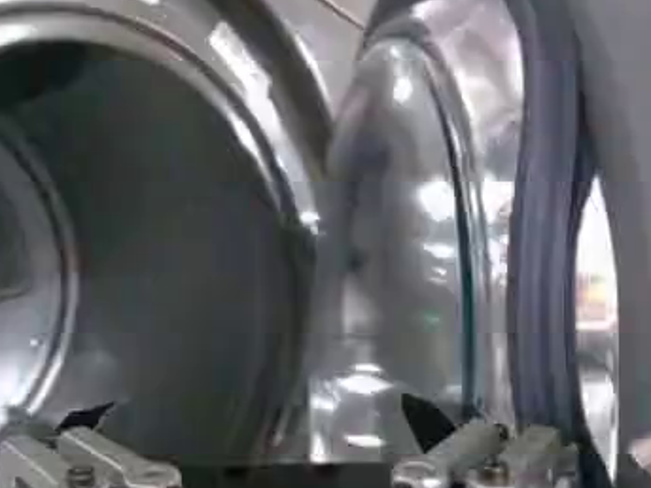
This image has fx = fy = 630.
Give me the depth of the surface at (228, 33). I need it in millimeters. 541 millimeters.
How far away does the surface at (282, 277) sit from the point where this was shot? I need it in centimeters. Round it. 59 centimeters.
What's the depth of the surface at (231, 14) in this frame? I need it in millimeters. 539 millimeters.
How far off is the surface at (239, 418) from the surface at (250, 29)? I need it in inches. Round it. 14 inches.
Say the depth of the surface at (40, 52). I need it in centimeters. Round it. 43 centimeters.
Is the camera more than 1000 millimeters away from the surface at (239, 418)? No.
